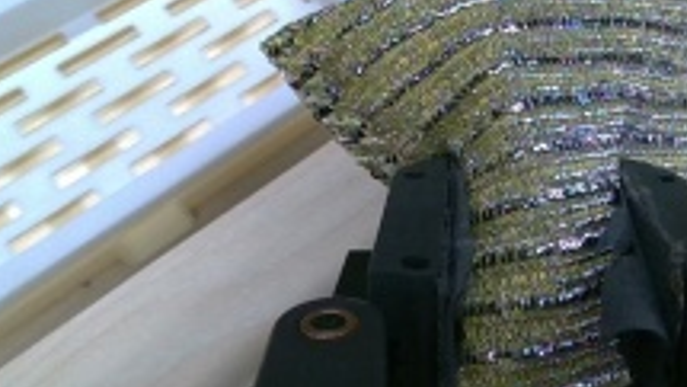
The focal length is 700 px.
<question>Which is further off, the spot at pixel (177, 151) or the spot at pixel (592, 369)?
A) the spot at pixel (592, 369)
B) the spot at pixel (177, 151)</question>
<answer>B</answer>
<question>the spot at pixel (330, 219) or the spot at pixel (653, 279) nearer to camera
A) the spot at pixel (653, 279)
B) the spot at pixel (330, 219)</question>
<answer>A</answer>
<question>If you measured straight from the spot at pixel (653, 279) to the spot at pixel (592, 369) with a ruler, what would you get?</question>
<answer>1.6cm</answer>
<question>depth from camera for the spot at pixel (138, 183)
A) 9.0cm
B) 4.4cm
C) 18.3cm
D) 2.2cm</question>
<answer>C</answer>
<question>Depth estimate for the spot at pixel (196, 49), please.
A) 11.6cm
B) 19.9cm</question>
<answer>B</answer>
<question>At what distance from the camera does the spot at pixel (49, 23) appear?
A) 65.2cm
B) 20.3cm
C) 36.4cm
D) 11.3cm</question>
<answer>B</answer>
